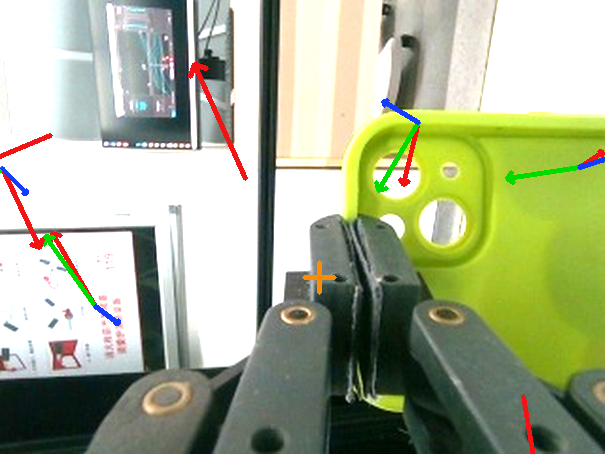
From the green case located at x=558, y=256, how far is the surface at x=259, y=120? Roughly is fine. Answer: Roughly 87 cm.
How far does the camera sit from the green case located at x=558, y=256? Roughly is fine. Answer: It's 10 cm away.
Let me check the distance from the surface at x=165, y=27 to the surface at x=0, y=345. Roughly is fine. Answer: It's about 115 cm.
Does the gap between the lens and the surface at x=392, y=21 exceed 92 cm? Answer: Yep
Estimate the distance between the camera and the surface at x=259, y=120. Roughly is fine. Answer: I'd say 92 cm.
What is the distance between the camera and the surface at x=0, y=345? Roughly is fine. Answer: The surface at x=0, y=345 sits about 120 cm away.
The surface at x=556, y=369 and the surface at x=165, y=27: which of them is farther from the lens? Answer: The surface at x=165, y=27 is further away.
